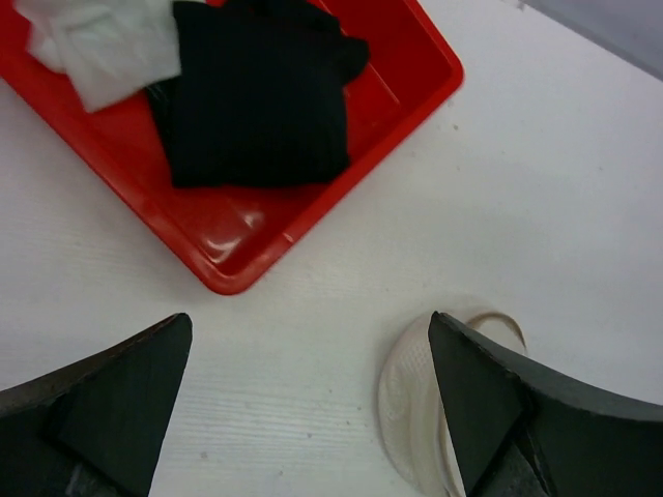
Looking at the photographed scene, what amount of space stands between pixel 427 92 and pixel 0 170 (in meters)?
0.349

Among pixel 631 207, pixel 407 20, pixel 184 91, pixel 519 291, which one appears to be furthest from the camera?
pixel 631 207

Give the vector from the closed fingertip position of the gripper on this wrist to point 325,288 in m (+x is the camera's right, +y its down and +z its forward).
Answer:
(-0.003, 0.008, 0.216)

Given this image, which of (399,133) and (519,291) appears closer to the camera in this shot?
(399,133)

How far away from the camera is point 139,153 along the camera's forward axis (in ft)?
1.021

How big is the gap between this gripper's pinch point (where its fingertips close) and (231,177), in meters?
0.189

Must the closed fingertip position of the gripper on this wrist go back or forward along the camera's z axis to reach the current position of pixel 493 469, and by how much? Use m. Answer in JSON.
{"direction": "back", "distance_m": 0.056}

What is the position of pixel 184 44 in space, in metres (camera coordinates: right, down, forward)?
(-0.117, -0.159, 0.305)

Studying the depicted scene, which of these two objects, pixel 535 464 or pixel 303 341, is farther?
pixel 303 341

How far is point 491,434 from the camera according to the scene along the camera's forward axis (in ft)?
0.307

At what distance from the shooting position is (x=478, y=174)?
1.483 ft

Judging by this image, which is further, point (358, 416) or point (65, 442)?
point (358, 416)

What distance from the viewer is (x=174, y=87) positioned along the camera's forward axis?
307mm

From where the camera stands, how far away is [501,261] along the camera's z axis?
451 mm

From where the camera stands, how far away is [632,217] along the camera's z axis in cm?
55.7

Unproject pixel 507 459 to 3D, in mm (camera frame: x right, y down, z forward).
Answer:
(36, 45, 86)

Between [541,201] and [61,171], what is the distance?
0.490 meters

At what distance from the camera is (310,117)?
30.4 cm

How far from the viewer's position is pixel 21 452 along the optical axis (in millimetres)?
64

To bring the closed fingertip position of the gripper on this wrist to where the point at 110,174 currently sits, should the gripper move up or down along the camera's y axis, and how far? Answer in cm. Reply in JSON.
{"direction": "up", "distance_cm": 7.0}

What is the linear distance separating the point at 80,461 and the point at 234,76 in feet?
0.913

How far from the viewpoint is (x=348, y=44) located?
0.352m

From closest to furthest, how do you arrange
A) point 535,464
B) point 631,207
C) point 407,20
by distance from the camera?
point 535,464
point 407,20
point 631,207

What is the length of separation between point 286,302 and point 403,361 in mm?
129

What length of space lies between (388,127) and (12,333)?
34.5 cm

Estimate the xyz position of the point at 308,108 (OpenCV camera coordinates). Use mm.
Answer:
(-23, -108, 304)

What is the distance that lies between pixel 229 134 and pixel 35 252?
0.159 meters
